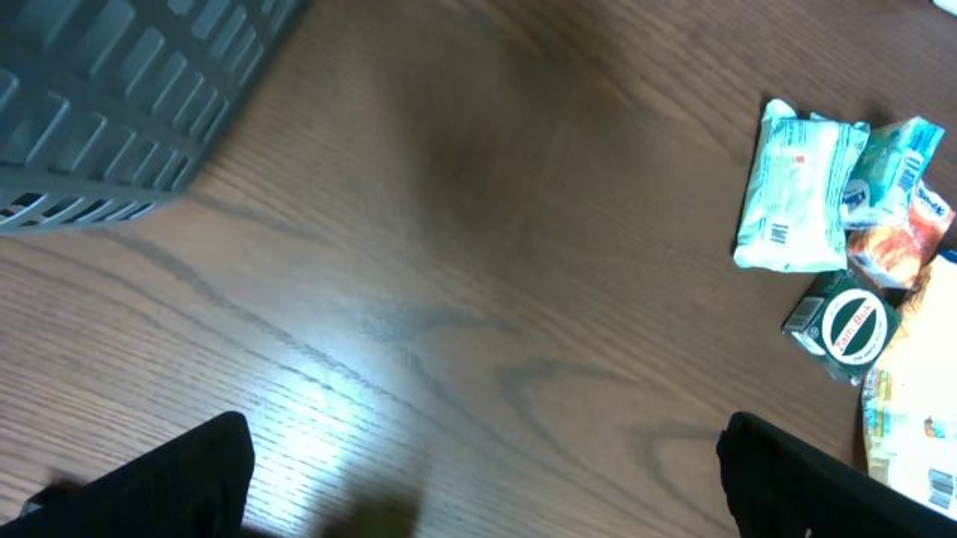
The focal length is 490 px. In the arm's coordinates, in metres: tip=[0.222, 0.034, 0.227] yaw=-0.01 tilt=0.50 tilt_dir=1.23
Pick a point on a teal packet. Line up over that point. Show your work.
Teal packet: pixel (902, 147)
Going straight down, the gripper lands at: (419, 323)
Gap right in the picture ≈ 0.325 m
Gap up in the picture ≈ 0.125 m
Picture right, in the arm's axes = (cos(yaw), sin(yaw)) = (cos(-0.01), sin(-0.01)) = (1.000, -0.010)
Picture up, in the arm's axes = (-sin(yaw), cos(yaw)) = (0.010, 1.000)
Move = gap right · picture right + gap up · picture up = 0.325 · (1.000, -0.010) + 0.125 · (0.010, 1.000) = (0.326, 0.122) m
Goal = tip + move = (0.222, 0.034) + (0.326, 0.122) = (0.548, 0.156) m
Distance to move = √(0.326² + 0.122²) = 0.348 m
Lined up before the move (within 0.02 m)? 0.348 ≥ 0.02, so no
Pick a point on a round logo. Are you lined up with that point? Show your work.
Round logo: pixel (856, 316)
Going straight down, the gripper lands at: (419, 323)
Gap right in the picture ≈ 0.320 m
Gap up in the picture ≈ 0.006 m
Picture right, in the arm's axes = (cos(yaw), sin(yaw)) = (cos(-0.01), sin(-0.01)) = (1.000, -0.010)
Picture up, in the arm's axes = (-sin(yaw), cos(yaw)) = (0.010, 1.000)
Move = gap right · picture right + gap up · picture up = 0.320 · (1.000, -0.010) + 0.006 · (0.010, 1.000) = (0.320, 0.003) m
Goal = tip + move = (0.222, 0.034) + (0.320, 0.003) = (0.542, 0.037) m
Distance to move = √(0.320² + 0.003²) = 0.320 m
Lined up (within 0.02 m)? 0.320 ≥ 0.02, so no
